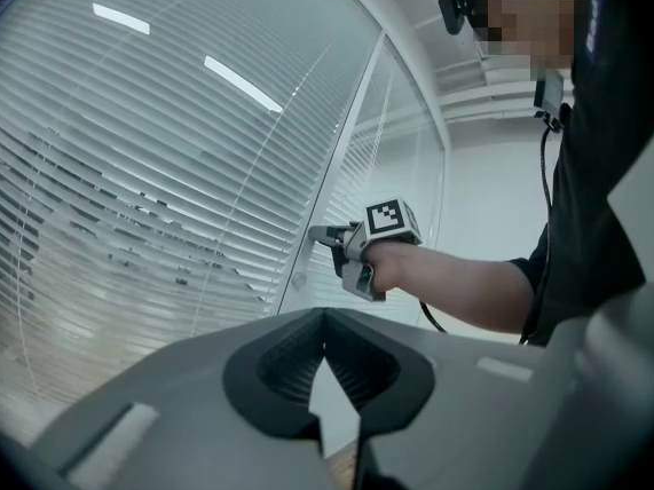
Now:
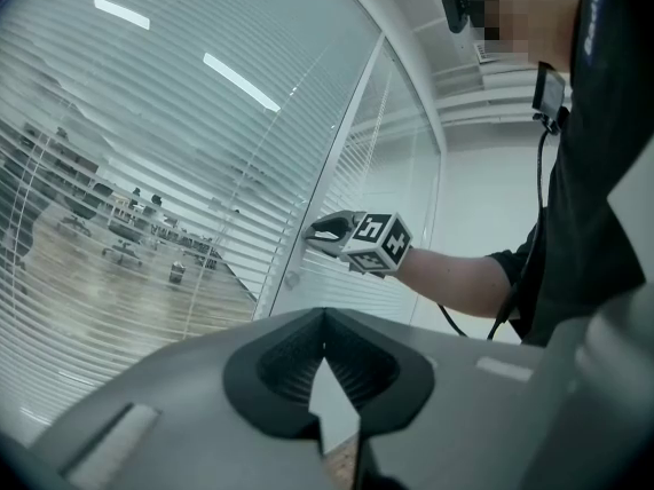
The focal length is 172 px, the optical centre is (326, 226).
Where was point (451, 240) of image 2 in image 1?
[457, 238]
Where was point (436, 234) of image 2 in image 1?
[442, 234]
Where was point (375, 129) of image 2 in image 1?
[378, 128]
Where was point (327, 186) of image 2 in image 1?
[332, 185]
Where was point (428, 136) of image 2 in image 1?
[432, 133]
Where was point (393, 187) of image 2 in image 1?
[398, 185]
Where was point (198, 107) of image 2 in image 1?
[201, 108]
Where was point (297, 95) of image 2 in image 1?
[300, 95]
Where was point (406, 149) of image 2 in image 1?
[410, 147]
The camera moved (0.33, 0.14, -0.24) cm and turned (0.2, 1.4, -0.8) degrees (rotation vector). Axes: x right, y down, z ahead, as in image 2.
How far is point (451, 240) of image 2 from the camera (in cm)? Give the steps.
Match in image 1: (457, 238)
Lens distortion: too large to triangulate
Depth by eye: about 91.0 cm
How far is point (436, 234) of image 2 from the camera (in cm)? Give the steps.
Match in image 1: (442, 234)
Lens distortion: too large to triangulate
Depth by eye: about 96.0 cm
